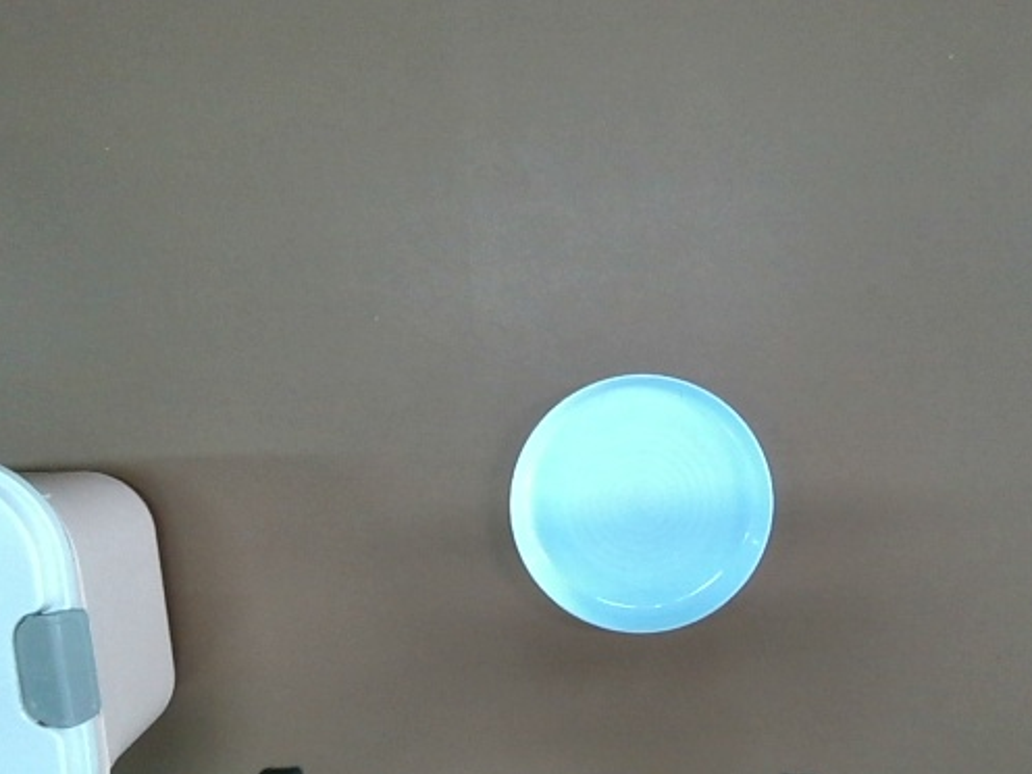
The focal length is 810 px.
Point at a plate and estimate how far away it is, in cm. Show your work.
Location: (641, 492)
Opposite edges: (510, 503), (772, 503)
Apparent size = 772 - 510 = 262 px
True size ~ 18.6 cm
Depth = focal length * true size / apparent size = 810 * 18.6 / 262 = 57.5 cm
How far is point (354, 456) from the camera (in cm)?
57.9
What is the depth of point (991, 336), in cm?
56.4
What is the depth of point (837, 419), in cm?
57.4
